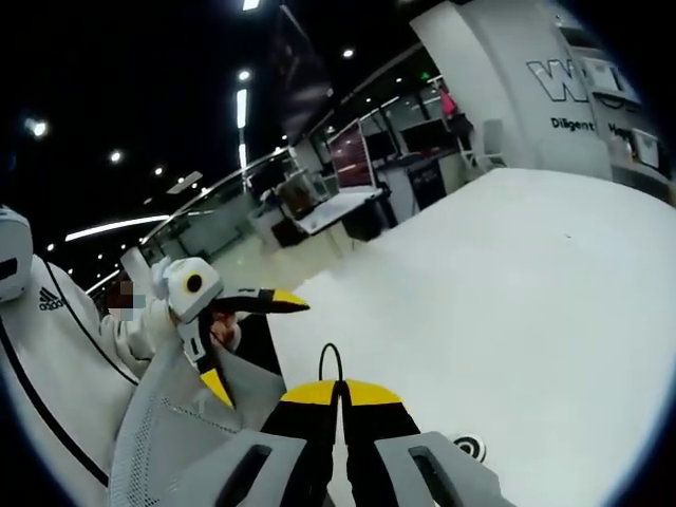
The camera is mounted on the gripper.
Measured from the camera, pixel (x=316, y=288) is 0.542 metres away.
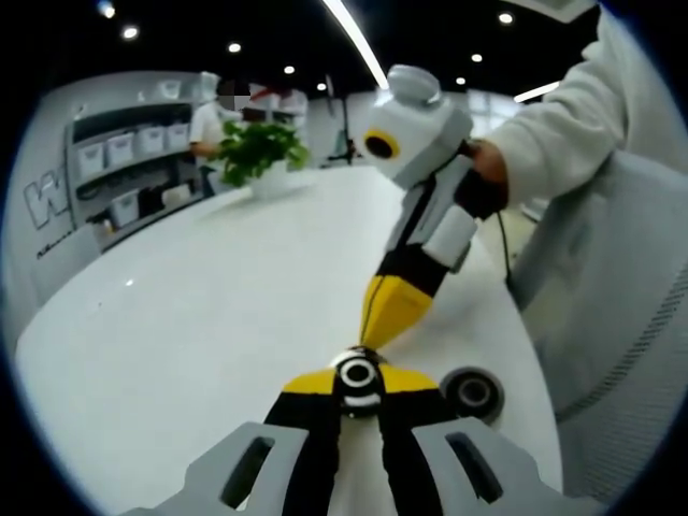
Measured from the camera, pixel (x=447, y=393) is 0.102 metres away.
